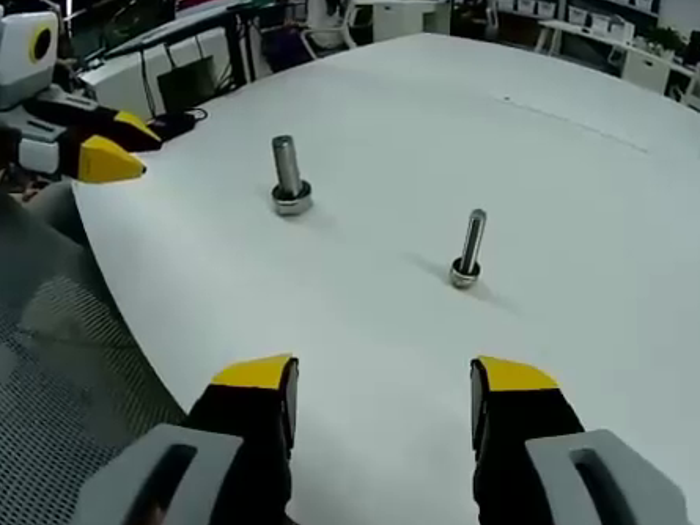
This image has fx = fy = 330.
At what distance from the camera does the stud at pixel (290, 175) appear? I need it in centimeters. The camera is separated from the stud at pixel (290, 175) by 26.6 centimeters.
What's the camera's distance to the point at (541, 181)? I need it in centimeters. The distance from the camera to the point at (541, 181) is 29.7 centimeters.
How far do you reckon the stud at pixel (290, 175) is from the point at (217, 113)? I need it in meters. The estimated distance from the point at (217, 113) to the stud at pixel (290, 175) is 0.357 meters.
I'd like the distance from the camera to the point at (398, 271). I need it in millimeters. Looking through the camera, the point at (398, 271) is about 237 millimeters away.
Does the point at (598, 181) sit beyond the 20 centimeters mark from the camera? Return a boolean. true
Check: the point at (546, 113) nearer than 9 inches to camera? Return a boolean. false
